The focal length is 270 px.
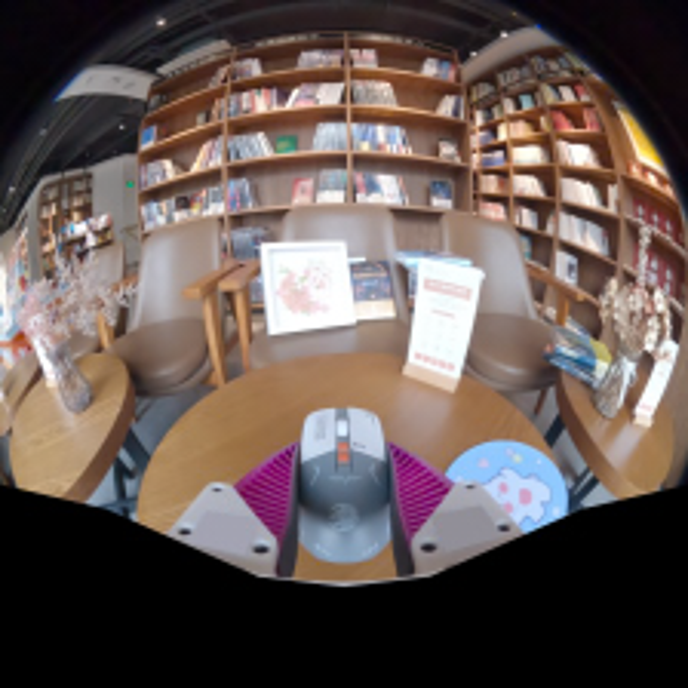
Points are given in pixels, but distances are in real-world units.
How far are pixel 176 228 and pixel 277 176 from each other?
1.120m

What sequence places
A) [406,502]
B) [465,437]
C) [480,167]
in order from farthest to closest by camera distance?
[480,167]
[465,437]
[406,502]

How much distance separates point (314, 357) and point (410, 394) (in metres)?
0.206

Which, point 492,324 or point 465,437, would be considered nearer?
point 465,437

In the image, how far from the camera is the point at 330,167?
5.549ft

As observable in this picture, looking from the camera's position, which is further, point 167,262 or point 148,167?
point 148,167

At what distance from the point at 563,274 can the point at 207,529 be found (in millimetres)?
2634

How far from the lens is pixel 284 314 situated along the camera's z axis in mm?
818

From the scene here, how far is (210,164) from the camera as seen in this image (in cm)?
139.7

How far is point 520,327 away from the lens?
908 mm

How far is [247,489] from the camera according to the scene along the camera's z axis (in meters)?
0.096

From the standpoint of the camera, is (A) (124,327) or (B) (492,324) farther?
(A) (124,327)

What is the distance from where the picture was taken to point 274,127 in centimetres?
147.9

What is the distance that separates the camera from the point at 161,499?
0.778 feet

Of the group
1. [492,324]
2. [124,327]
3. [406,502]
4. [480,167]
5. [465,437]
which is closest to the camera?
[406,502]

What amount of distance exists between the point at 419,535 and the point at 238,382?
457 millimetres

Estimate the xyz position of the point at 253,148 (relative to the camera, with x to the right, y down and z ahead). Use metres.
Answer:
(-0.616, -1.316, 1.387)

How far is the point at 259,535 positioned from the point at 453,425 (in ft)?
1.207

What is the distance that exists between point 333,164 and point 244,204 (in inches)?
28.14

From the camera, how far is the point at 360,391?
450mm

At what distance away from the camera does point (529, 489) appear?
0.810 feet

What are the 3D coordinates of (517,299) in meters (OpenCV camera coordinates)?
(0.778, -0.195, 1.015)

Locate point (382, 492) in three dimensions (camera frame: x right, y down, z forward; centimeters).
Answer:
(1.9, 7.4, 11.7)
